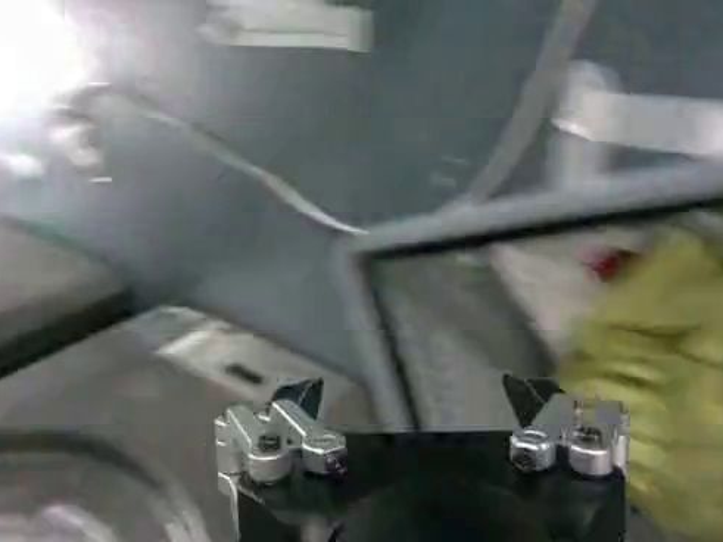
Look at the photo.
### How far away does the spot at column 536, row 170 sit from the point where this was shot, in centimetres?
Seen from the camera, the spot at column 536, row 170 lies at a depth of 54.9 centimetres.

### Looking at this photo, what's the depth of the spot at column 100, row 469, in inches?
Along the camera's viewing axis, the spot at column 100, row 469 is 21.3 inches out.

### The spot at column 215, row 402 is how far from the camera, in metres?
The spot at column 215, row 402 has a depth from the camera of 0.666 metres.

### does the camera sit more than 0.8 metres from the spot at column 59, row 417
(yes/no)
no

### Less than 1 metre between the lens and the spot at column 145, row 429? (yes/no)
yes

